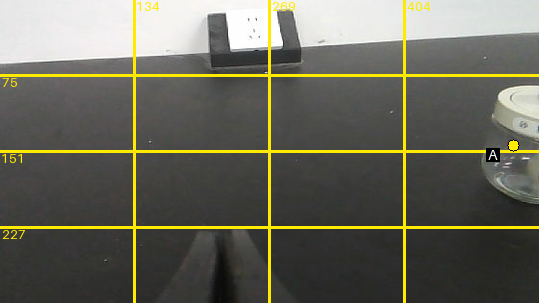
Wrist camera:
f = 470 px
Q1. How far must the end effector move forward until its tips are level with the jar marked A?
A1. 25.2 cm

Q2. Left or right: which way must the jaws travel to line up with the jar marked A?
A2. Right

